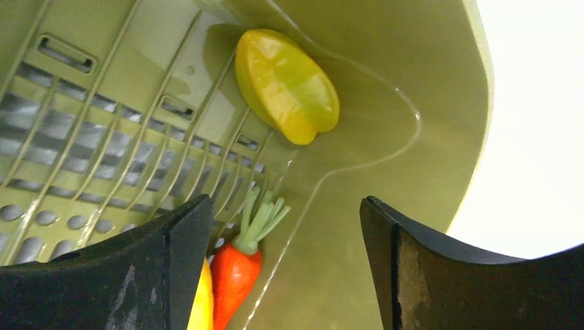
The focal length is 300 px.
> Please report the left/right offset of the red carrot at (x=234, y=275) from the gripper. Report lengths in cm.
4.4 left
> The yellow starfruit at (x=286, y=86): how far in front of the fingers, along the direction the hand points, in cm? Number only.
8.2
